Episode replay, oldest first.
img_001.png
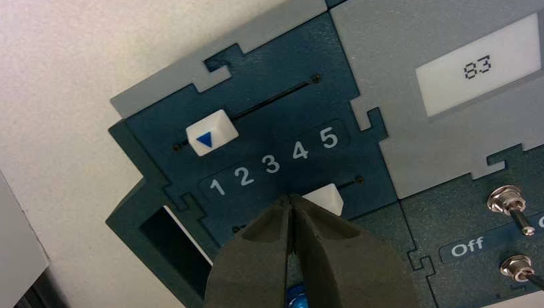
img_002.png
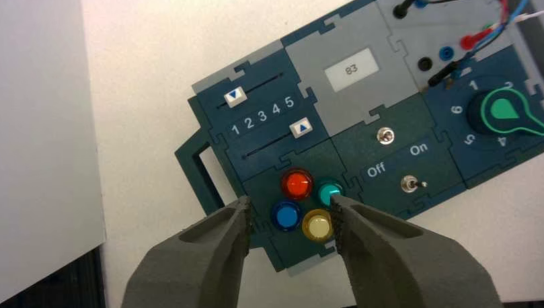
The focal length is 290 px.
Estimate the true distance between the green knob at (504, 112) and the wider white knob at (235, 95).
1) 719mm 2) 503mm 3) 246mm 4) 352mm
3
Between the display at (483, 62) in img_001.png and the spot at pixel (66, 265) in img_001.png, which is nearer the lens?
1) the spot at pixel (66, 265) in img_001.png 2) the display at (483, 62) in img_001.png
2
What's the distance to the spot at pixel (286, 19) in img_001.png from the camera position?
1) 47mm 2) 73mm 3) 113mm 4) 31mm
3
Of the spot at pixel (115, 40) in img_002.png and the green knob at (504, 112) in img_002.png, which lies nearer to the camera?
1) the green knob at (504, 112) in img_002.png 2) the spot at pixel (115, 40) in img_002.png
1
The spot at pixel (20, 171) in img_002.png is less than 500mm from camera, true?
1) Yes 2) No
1
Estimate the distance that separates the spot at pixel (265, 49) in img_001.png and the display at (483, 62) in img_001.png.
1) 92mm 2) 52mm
1
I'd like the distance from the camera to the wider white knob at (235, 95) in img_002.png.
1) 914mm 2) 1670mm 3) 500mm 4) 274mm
4
